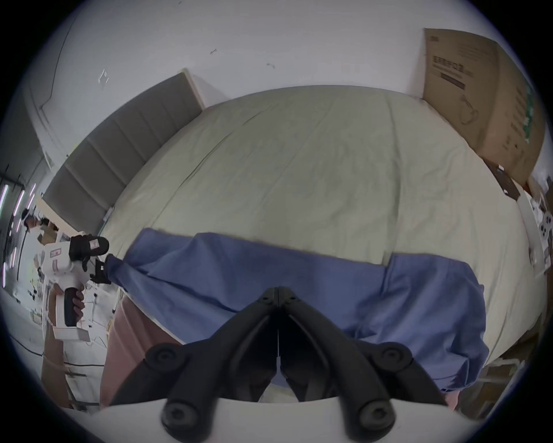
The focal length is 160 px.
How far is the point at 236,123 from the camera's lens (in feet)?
1.78

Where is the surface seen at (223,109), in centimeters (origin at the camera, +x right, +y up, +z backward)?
(-29.7, 63.5, -75.2)

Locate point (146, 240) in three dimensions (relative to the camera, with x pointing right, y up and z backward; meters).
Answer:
(-0.295, -0.043, -0.295)

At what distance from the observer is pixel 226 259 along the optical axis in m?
0.23

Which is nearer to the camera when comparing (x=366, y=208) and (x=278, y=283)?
(x=278, y=283)

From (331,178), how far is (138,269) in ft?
1.38

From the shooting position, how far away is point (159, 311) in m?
0.18

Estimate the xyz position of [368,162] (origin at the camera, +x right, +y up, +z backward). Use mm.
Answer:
(186, 119, -284)

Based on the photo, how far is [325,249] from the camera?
0.21 m

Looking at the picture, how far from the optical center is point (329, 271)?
192 mm

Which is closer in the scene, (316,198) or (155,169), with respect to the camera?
(316,198)

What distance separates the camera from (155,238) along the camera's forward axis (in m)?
0.29

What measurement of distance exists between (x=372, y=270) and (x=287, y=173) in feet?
0.75

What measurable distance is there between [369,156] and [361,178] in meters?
0.08

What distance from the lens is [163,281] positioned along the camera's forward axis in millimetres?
208

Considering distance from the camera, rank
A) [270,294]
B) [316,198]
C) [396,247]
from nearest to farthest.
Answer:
[270,294] < [396,247] < [316,198]

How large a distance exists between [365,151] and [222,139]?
0.43 metres

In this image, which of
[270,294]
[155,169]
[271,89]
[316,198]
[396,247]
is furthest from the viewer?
[271,89]

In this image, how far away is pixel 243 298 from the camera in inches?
7.53

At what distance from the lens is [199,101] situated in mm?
902

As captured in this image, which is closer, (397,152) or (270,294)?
(270,294)

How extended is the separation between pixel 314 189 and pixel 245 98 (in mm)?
892
